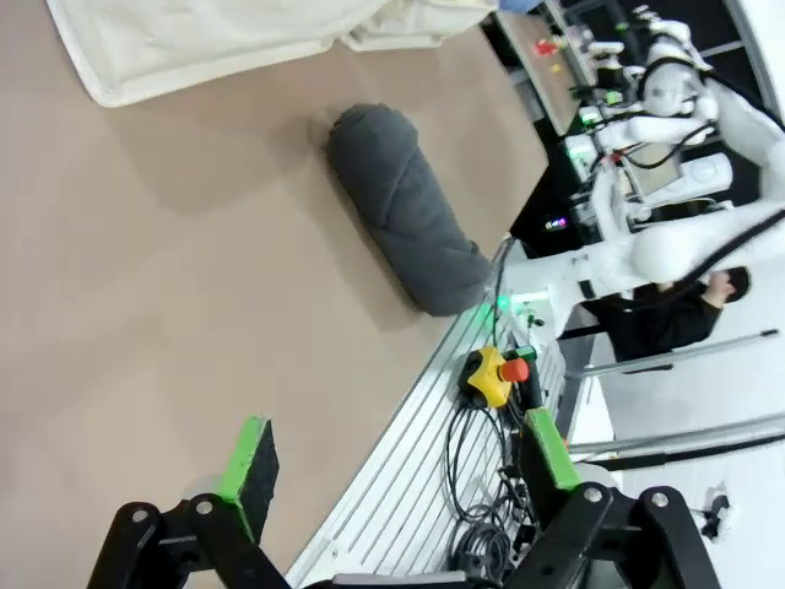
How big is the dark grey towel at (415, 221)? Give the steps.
Physical size ≈ 20.8 cm
Opposite edges: (350, 108), (465, 309)
Size in the image = sqrt((465 - 350)^2 + (309 - 108)^2) = 232 px
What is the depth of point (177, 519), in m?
0.094
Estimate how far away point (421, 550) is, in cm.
58.1
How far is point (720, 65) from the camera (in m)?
2.698
